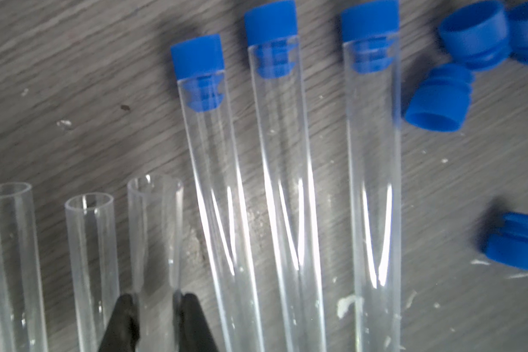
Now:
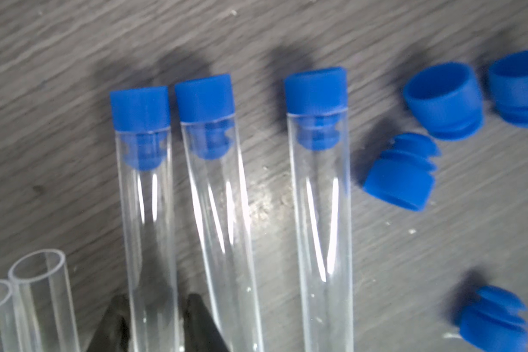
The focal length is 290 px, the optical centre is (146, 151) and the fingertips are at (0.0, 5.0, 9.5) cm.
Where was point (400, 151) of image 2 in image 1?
[439, 77]
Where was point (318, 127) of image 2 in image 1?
[372, 50]
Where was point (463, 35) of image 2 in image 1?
out of view
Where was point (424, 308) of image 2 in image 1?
[454, 234]
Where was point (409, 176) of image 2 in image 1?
[450, 96]
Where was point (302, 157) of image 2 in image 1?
[356, 81]
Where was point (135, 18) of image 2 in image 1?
out of view
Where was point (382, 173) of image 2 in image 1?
[424, 98]
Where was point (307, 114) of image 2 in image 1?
[363, 38]
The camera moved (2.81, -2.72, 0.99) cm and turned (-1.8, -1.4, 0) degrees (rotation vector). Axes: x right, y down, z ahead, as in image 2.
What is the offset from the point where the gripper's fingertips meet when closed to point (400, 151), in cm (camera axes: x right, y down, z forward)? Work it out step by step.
In image 1: (439, 77)
Lens distortion: small
With the camera's turn undone = (439, 77) rotated by (1.8, 1.4, 0) degrees = (456, 65)
Parallax in y = 65 − 151 = -86 px
Pixels from centre = 65 − 151 = -86 px
Depth = (focal length × move down − pixels from centre × move ahead) ÷ parallax = (290 × (-2.72) − (-86) × 0.99) ÷ (-86) = (-788.8 − (-85.14)) ÷ (-86) = -703.66 ÷ (-86) = 8.2 cm
Right of the camera = (x − centre x) × depth ÷ focal length = (400 − 146) × 8.2 ÷ 290 = 7.2 cm
Down from the camera = (y − centre y) × depth ÷ focal length = (151 − 151) × 8.2 ÷ 290 = 0.0 cm
From the fingertips = (right, down, depth) − fingertips = (7.2, 0.0, 8.2) − (0.0, 5.0, 9.5) = (7.2, -5.0, -1.3) cm
If I closed now, would that point be between the fingertips? no
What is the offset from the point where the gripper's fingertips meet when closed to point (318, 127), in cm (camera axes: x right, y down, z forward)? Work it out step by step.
In image 1: (372, 50)
Lens distortion: small
With the camera's turn undone = (372, 50) rotated by (1.8, 1.4, 0) degrees = (386, 38)
Parallax in y = 38 − 127 = -89 px
Pixels from centre = 38 − 151 = -113 px
Depth = (focal length × move down − pixels from centre × move ahead) ÷ parallax = (290 × (-2.72) − (-113) × 0.99) ÷ (-89) = (-788.8 − (-111.87)) ÷ (-89) = -676.93 ÷ (-89) = 7.6 cm
Right of the camera = (x − centre x) × depth ÷ focal length = (318 − 146) × 7.6 ÷ 290 = 4.5 cm
Down from the camera = (y − centre y) × depth ÷ focal length = (127 − 151) × 7.6 ÷ 290 = -0.6 cm
From the fingertips = (right, down, depth) − fingertips = (4.5, -0.6, 7.6) − (0.0, 5.0, 9.5) = (4.5, -5.6, -1.9) cm
If I closed now, would that point be between the fingertips? no
